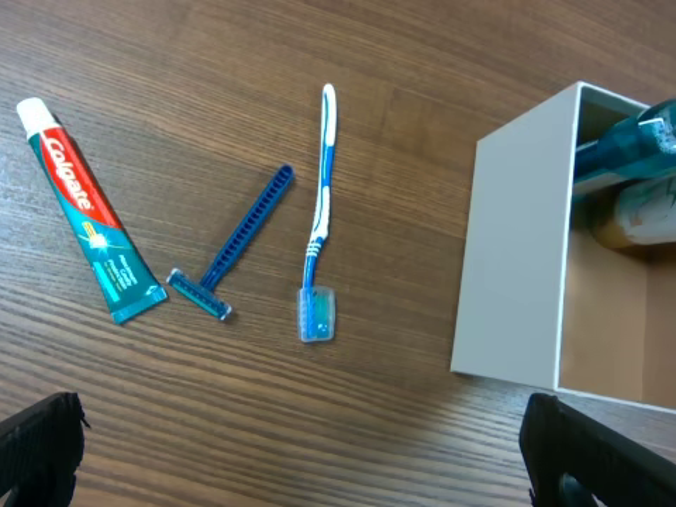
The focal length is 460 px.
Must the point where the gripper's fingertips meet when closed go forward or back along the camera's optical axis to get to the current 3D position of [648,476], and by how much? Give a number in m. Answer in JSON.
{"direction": "back", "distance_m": 0.030}

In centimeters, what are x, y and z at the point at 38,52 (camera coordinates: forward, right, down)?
(28.2, -19.5, -13.1)

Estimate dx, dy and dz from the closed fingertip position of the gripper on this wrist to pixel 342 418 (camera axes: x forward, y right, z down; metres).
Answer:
(0.217, 0.011, 0.079)

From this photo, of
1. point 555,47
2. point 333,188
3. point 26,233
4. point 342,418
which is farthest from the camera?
point 555,47

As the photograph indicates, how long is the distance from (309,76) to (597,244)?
0.914 ft

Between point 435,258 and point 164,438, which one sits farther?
point 435,258

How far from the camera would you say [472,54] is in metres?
0.39

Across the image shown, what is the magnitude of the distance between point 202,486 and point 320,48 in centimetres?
31.8

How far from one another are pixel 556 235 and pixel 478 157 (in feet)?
0.41

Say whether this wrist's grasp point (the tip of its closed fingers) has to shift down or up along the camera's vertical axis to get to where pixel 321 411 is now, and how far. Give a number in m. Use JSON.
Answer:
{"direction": "down", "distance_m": 0.073}

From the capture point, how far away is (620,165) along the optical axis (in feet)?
0.91

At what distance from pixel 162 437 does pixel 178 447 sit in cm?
1.1

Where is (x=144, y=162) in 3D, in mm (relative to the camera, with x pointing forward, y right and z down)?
(294, -128, -60)

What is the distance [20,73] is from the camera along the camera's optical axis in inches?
10.90

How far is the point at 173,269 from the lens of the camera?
0.28 m

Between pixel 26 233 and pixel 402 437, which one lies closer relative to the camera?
pixel 26 233

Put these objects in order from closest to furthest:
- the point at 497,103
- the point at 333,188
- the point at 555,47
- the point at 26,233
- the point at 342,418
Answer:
the point at 26,233 → the point at 342,418 → the point at 333,188 → the point at 497,103 → the point at 555,47

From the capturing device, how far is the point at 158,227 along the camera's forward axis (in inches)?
11.45

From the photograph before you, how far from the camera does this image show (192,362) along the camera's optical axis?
28.6cm

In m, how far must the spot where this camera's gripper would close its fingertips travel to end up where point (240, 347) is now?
0.21

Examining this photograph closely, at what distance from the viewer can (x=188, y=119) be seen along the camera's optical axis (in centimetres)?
30.8

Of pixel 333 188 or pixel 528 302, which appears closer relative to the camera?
pixel 528 302

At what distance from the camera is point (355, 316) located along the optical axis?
325mm

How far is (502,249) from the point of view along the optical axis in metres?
0.31

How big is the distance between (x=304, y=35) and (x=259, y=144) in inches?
3.78

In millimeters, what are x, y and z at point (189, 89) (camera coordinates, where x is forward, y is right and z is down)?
(311, -104, -114)

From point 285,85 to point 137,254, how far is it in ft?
0.53
